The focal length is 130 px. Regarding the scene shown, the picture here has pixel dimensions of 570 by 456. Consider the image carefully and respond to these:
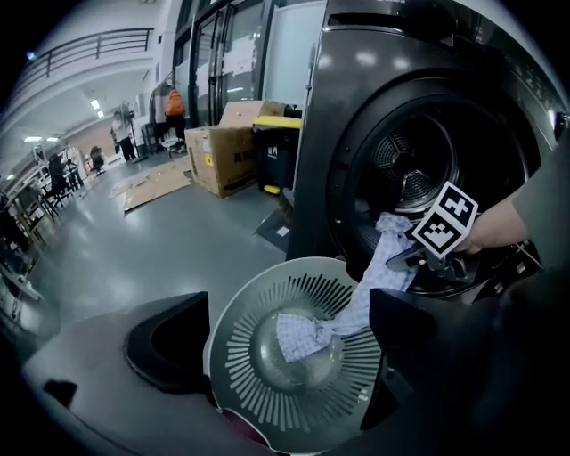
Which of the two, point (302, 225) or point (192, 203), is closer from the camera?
point (302, 225)

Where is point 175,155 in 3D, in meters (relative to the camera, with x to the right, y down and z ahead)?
(-2.004, -1.284, 1.829)

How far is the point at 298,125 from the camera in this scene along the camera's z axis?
0.624 metres

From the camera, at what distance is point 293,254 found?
16.66 inches

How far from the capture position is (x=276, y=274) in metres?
0.275

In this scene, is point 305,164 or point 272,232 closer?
point 305,164

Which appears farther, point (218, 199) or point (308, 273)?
point (218, 199)

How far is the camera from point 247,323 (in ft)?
0.930

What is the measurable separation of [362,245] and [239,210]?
0.761m

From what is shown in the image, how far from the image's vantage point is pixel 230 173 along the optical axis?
2.919ft

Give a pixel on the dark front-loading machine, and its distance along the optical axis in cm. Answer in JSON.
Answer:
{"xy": [344, 116], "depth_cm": 16.6}

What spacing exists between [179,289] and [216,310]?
19.4cm

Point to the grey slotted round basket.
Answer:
[257,378]

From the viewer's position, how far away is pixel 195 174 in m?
1.000

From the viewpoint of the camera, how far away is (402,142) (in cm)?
42.1

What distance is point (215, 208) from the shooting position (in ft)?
2.752

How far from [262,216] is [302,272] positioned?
1.915 feet

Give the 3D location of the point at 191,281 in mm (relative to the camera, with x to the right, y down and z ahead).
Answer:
(-403, 230, 473)

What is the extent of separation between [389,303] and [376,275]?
232 millimetres
